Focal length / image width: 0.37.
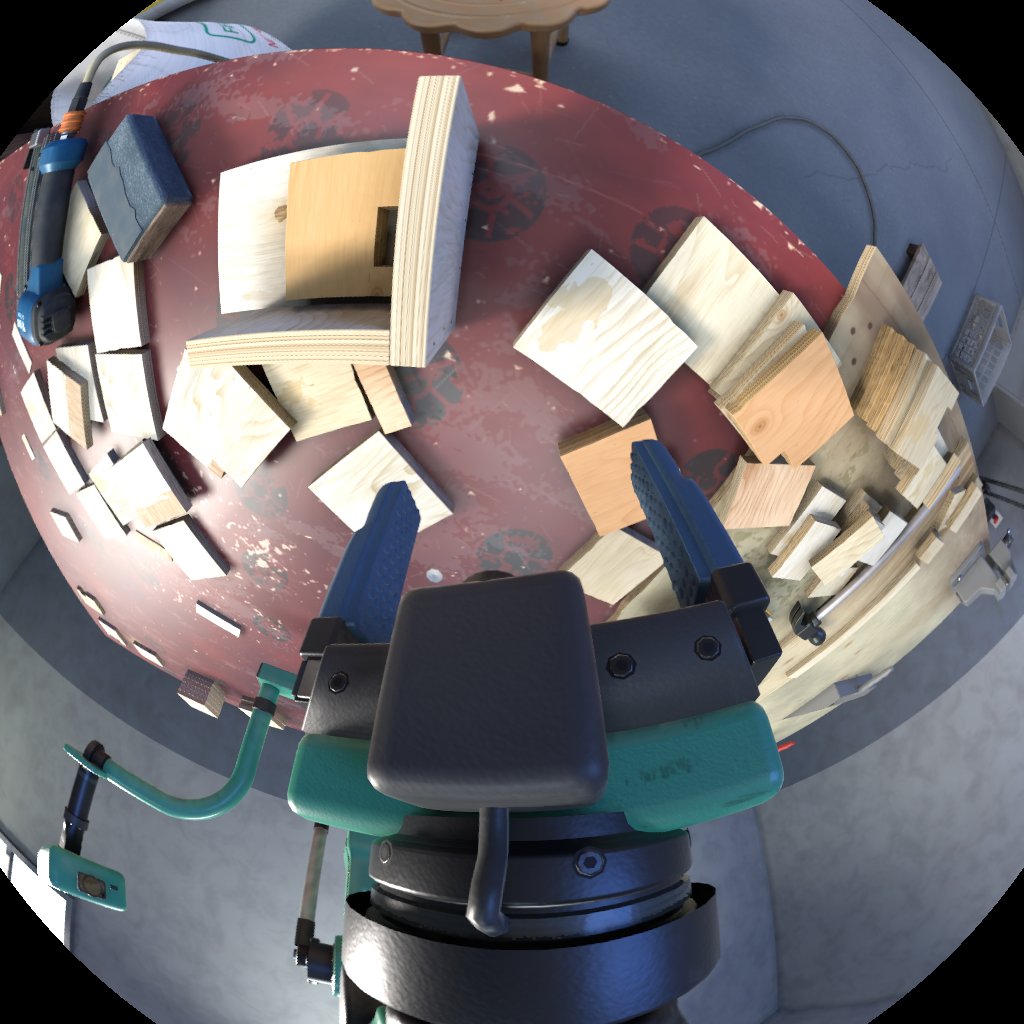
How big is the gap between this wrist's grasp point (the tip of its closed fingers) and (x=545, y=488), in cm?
16.8

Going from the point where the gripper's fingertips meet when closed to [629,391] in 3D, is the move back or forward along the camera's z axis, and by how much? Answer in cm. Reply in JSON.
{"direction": "forward", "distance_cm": 9.0}

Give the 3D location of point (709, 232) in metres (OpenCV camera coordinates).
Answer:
(0.118, -0.167, 0.159)

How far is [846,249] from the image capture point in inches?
23.57

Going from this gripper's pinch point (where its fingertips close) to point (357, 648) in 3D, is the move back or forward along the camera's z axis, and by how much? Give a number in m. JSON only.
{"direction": "back", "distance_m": 0.063}

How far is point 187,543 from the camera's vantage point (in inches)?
12.72

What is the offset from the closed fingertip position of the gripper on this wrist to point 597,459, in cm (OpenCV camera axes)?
(5.6, -2.6, 12.6)

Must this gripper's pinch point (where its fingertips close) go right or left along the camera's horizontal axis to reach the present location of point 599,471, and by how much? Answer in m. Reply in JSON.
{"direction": "right", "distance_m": 0.059}

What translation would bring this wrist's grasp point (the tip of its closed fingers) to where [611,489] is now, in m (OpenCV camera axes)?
(0.070, -0.006, 0.142)

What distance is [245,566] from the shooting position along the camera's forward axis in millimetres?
360

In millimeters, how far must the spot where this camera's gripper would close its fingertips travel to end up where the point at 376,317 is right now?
111

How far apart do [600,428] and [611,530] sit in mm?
86

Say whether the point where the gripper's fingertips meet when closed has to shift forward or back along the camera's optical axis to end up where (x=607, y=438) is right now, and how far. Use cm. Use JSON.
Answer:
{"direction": "forward", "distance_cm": 11.6}

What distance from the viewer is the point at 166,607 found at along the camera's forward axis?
1.452 feet

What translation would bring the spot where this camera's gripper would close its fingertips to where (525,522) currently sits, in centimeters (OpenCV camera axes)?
(0.9, 1.9, 18.8)

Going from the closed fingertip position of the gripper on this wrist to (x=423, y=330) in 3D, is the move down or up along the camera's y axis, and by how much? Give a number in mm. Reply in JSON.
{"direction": "up", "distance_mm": 63}

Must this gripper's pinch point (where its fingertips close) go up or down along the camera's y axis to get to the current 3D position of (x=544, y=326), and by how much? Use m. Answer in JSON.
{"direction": "up", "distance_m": 0.094}

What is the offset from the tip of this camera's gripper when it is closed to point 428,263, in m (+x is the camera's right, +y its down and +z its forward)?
(-0.035, -0.084, -0.008)

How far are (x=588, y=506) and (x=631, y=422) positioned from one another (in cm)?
7.2

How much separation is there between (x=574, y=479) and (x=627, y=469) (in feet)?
0.13
